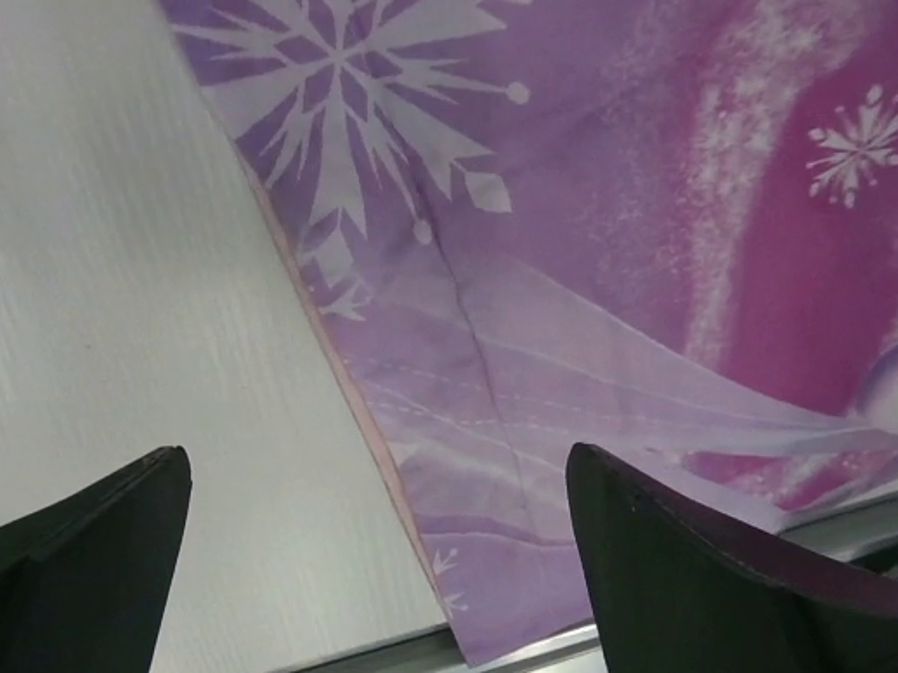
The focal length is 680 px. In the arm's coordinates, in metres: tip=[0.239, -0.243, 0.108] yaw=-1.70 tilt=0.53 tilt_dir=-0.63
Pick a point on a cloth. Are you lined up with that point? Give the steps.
Cloth: pixel (592, 200)
Where the gripper would land: (308, 334)
Gap right in the image ~ 0.097 m
Gap up in the image ~ 0.040 m
Image right, in the arm's axes = (cos(yaw), sin(yaw)) = (cos(-1.70), sin(-1.70)) = (-0.129, -0.992)
Image up, in the arm's axes = (-sin(yaw), cos(yaw)) = (0.992, -0.129)
Move = gap right * image right + gap up * image up = 0.097 * (-0.129, -0.992) + 0.040 * (0.992, -0.129) = (0.027, -0.101) m
Goal = tip + move = (0.239, -0.243) + (0.027, -0.101) = (0.266, -0.344) m
Length of the move = sqrt(0.027**2 + (-0.101)**2) = 0.105 m
Lined up (within 0.02 m)? 0.105 >= 0.02, so no
